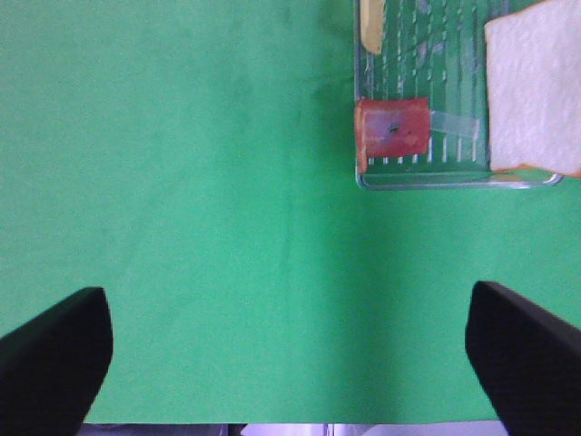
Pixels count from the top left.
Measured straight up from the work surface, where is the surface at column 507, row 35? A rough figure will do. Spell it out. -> Three centimetres
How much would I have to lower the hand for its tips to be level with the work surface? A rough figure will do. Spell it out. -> Twenty-three centimetres
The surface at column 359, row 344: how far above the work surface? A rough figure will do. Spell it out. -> Zero centimetres
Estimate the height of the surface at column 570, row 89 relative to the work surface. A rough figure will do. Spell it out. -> Nine centimetres
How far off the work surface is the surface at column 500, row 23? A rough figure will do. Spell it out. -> Two centimetres
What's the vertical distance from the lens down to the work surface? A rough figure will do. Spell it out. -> Thirty-five centimetres
